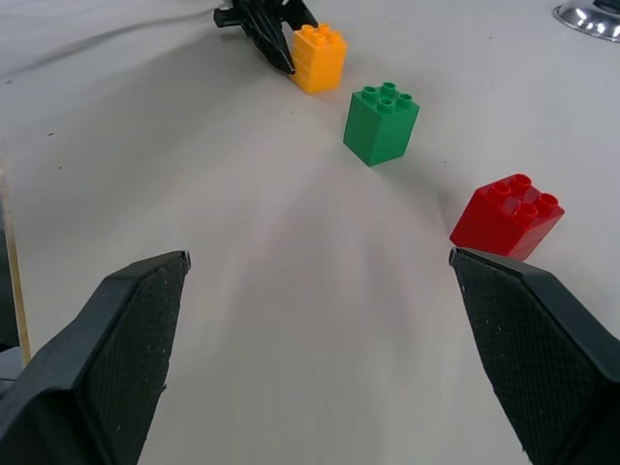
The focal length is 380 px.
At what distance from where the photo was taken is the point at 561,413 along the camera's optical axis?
0.204 feet

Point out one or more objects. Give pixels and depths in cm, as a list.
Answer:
- red cube (506, 218): 18.0 cm

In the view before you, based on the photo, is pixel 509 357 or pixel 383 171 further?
pixel 383 171

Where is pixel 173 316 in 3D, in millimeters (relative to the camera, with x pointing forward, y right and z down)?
(91, -31, 20)

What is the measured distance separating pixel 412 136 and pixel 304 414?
0.689ft

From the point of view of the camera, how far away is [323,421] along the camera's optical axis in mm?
147

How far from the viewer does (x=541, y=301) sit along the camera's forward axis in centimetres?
6.8

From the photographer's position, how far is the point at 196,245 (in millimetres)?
201

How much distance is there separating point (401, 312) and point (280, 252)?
0.223 ft

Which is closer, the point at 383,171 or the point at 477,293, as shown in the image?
the point at 477,293

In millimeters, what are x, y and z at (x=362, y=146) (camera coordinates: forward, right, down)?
(253, 39, -56)

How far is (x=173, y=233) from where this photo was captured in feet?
0.67

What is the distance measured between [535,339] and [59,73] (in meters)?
0.37

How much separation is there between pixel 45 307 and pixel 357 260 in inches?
5.89

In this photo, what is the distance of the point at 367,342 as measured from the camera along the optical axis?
0.17m

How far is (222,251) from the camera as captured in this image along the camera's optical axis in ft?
0.65

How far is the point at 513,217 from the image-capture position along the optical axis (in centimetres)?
17.9

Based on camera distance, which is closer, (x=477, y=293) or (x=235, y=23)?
(x=477, y=293)
